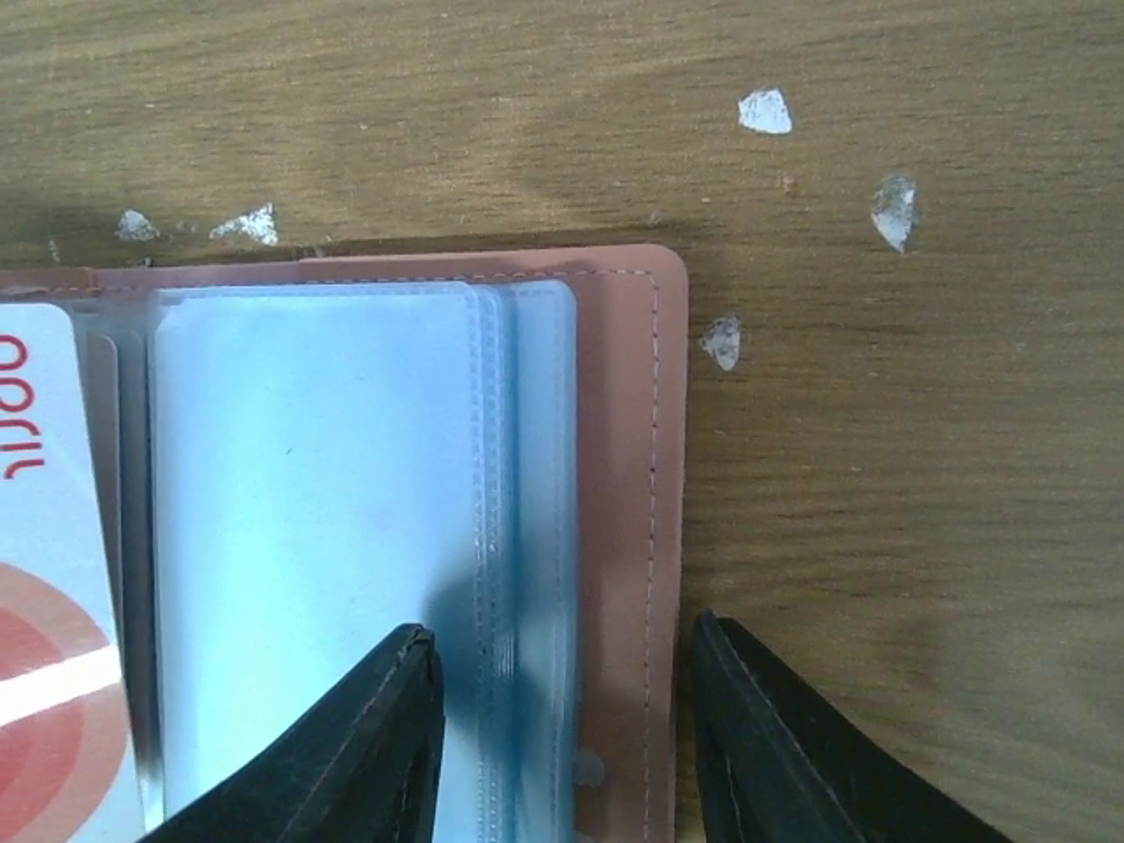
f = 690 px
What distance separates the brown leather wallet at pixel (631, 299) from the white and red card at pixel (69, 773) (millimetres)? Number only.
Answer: 104
